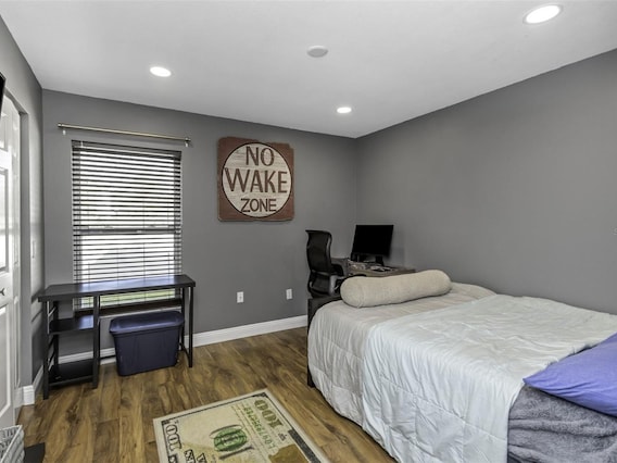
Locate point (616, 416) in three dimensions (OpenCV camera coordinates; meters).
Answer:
(1.03, 0.62, 1.13)

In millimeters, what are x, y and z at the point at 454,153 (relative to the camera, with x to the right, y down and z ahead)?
(1419, -754, 3259)

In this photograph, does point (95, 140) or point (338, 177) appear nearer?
point (95, 140)

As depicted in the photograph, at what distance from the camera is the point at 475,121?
306cm

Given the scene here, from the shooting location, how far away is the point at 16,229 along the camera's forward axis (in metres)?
2.18

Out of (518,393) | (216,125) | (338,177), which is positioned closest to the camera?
(518,393)

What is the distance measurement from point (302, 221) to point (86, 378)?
8.52 feet

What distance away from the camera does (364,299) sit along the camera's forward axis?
7.80 ft

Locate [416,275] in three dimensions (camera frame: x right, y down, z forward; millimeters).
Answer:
(885, 361, 2743)

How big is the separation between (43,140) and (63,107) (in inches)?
13.2

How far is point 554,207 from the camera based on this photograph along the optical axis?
2.54 m

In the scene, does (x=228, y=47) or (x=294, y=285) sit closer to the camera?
(x=228, y=47)

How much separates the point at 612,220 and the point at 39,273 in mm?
4211

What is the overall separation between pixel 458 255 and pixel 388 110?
5.26 feet

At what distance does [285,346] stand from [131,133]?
2.56 metres

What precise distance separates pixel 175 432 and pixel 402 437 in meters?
1.35

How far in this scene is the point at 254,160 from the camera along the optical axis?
3746 mm

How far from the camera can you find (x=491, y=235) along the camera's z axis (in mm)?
2964

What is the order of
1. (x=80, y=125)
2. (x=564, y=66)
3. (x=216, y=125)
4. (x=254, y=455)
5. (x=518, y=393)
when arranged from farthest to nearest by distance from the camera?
(x=216, y=125) → (x=80, y=125) → (x=564, y=66) → (x=254, y=455) → (x=518, y=393)

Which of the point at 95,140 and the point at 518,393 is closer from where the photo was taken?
the point at 518,393

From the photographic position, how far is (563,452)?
1.18m

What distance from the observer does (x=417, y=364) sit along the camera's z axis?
170 centimetres

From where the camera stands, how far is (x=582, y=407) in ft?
3.94
